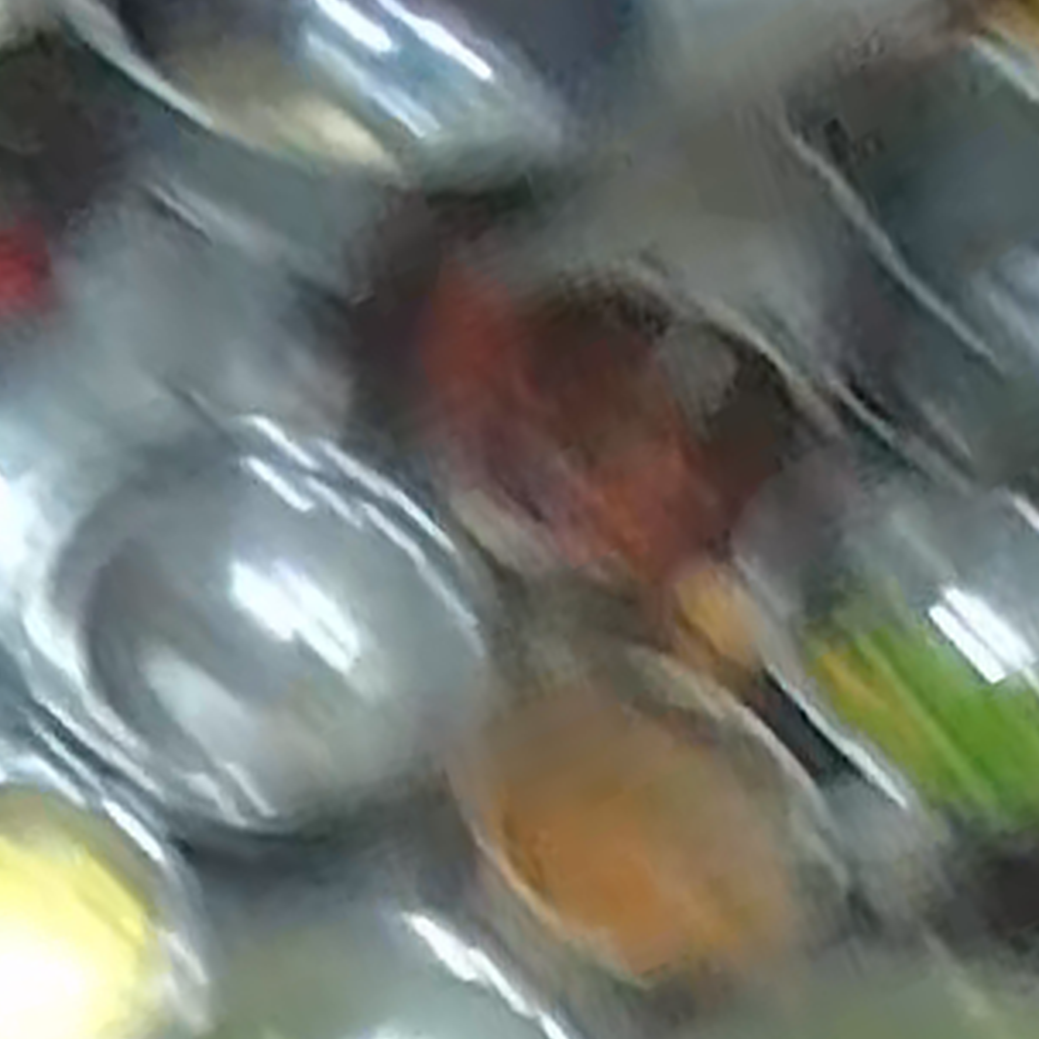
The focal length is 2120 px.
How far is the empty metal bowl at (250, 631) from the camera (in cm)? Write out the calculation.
Edge pixels: (6, 628), (494, 628)
Actual span ≈ 18.5 cm
Span in the image = 494 − 6 = 488 px
Depth = focal length × actual span ÷ span in the image = 2120 × 18.5 ÷ 488 = 80.4 cm
